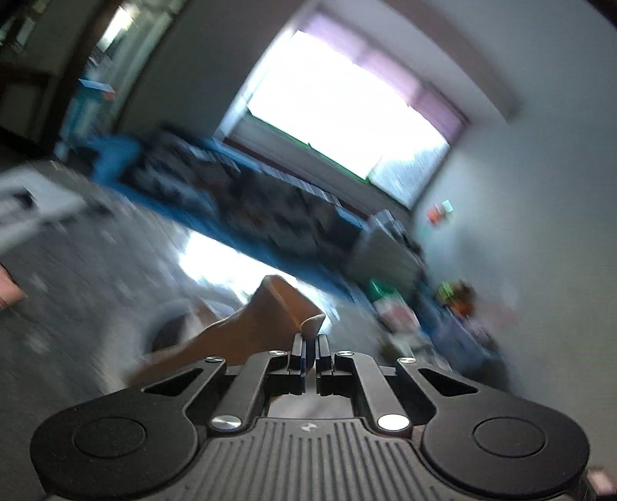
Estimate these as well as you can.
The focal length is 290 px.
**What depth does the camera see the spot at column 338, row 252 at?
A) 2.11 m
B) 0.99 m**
A

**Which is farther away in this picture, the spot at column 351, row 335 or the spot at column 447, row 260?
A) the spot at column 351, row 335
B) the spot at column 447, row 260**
B

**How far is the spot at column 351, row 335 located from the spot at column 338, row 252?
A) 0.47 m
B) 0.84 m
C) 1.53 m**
C

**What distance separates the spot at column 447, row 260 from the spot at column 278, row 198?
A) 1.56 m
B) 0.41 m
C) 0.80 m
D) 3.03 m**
A

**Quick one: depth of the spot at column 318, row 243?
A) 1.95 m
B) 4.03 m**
A

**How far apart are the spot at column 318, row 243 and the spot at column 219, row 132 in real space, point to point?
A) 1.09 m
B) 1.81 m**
A

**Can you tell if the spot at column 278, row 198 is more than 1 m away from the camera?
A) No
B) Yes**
B

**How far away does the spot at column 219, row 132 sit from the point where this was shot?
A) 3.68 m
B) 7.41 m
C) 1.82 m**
C

